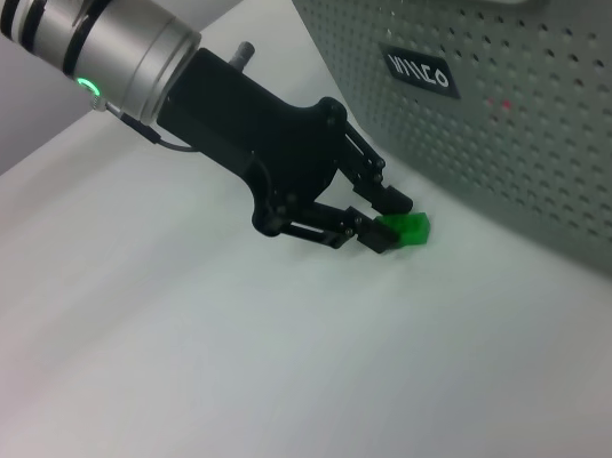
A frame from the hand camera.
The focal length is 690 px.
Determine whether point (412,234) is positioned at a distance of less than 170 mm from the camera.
No.
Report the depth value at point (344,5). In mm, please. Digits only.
338
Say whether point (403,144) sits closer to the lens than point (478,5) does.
No.
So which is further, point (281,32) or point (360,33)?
point (281,32)
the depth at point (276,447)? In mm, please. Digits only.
335
